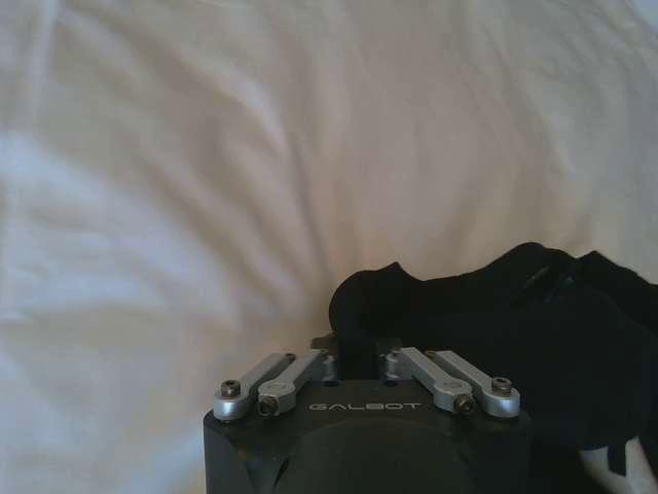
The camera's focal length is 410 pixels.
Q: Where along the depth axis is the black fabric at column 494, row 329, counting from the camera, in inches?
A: approx. 8.2 inches
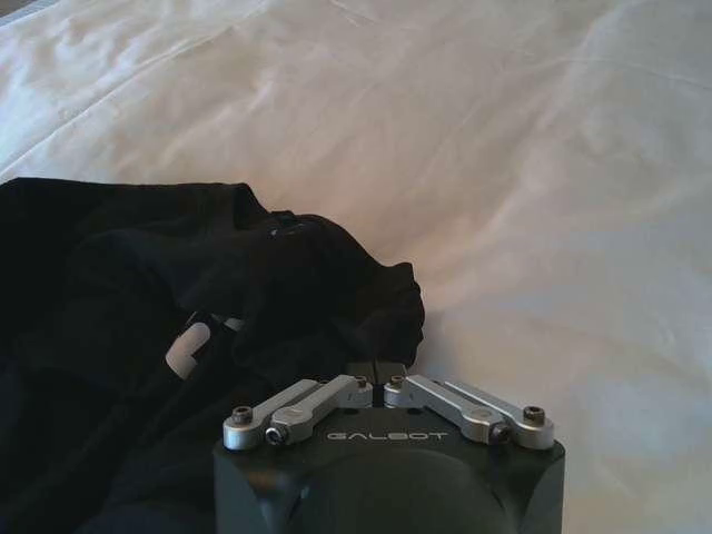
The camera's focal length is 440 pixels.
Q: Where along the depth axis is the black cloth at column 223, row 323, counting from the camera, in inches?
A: approx. 10.1 inches
